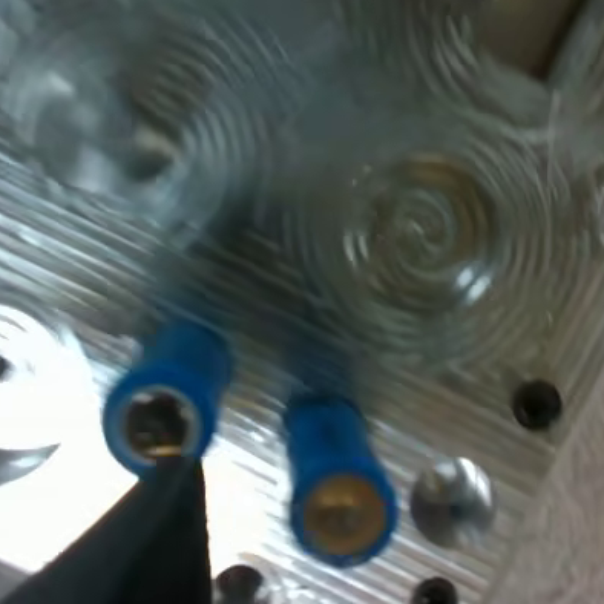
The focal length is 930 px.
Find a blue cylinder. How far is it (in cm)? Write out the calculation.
Location: (163, 405)
Endpoints: (129, 372), (216, 430)
Apparent span = √((216 − 129)² + (430 − 372)²) = 105 px
Real span ≈ 1.6 cm
Depth = focal length × real span ÷ apparent span = 930 × 1.6 ÷ 105 = 14.2 cm
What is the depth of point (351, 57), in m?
0.184
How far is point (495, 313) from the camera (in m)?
0.194
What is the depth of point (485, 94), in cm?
18.9
